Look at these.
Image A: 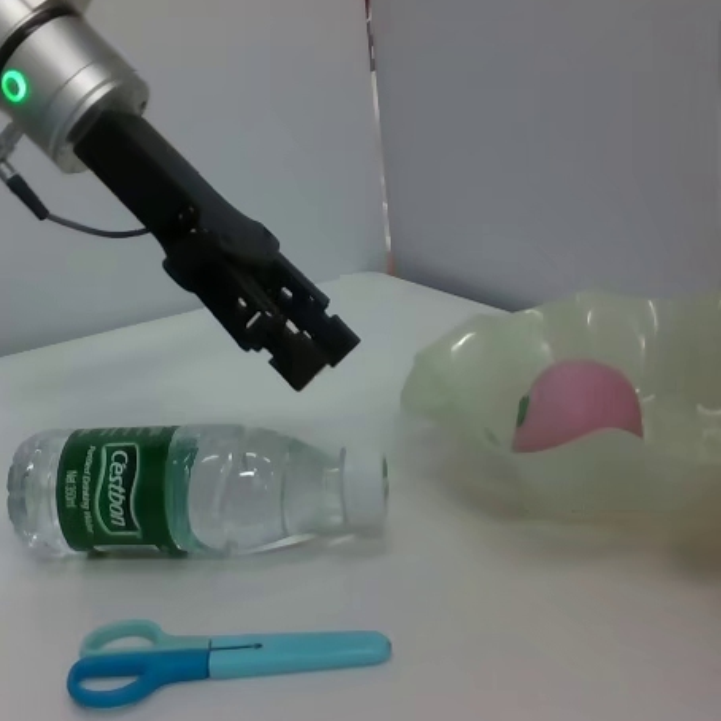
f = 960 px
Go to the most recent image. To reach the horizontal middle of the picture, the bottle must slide right.
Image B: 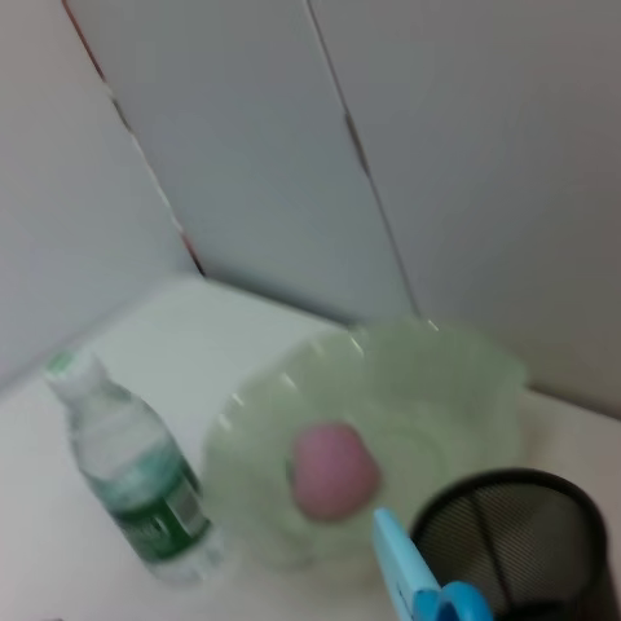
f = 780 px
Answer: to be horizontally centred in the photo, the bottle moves right.
